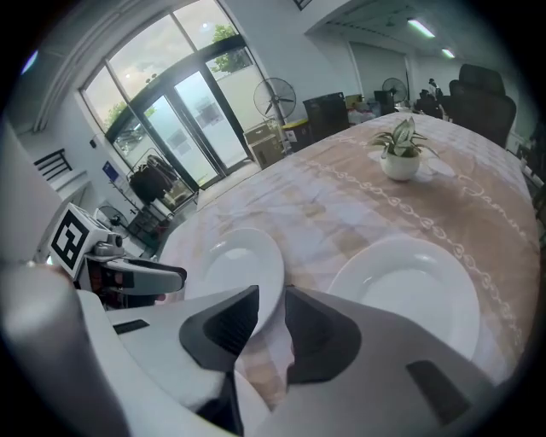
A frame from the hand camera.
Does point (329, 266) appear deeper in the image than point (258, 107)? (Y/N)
N
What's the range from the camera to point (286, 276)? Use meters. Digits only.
0.13
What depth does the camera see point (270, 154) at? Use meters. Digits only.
2.11
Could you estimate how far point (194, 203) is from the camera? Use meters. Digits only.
2.59
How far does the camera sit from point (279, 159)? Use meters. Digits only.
2.21
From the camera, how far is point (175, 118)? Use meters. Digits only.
1.73
